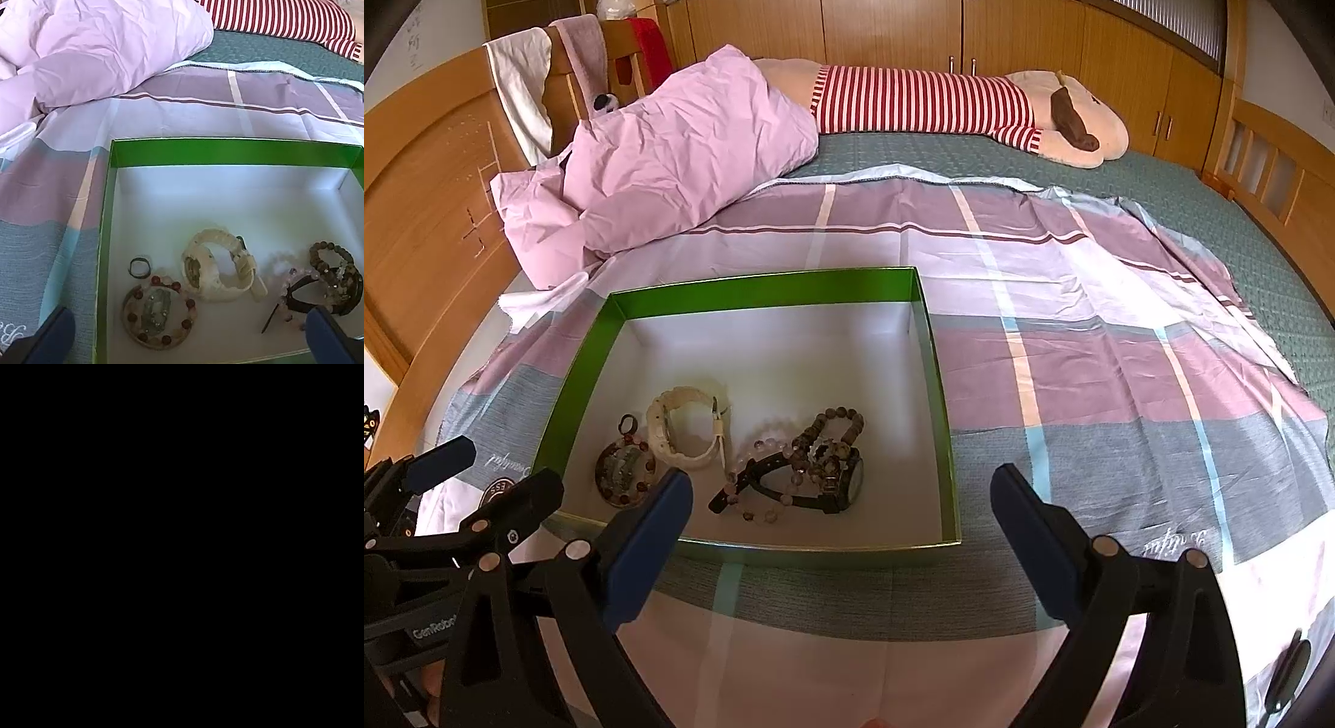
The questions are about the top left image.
width across the jewelry at column 238, row 278 (m) ... 0.06
the green box at column 238, row 150–the jewelry at column 238, row 278 distance (m) ... 0.13
